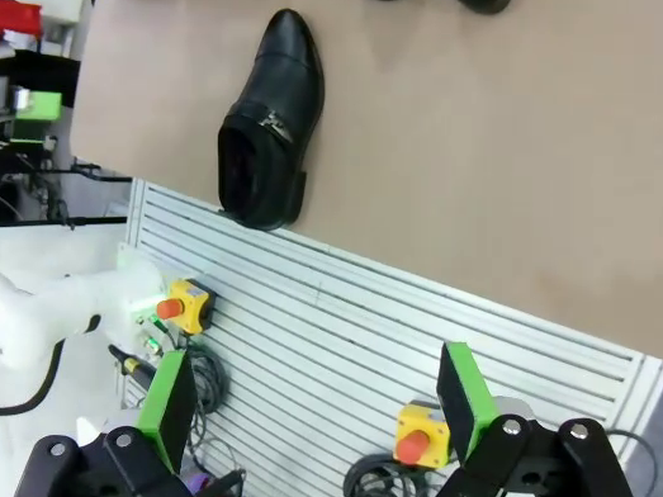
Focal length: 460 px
To grasp the black shoe at 265,133, the gripper must open about 10.1 cm.
The distance of the red button at 412,448 from the black shoe at 265,133 is about 43.4 cm.
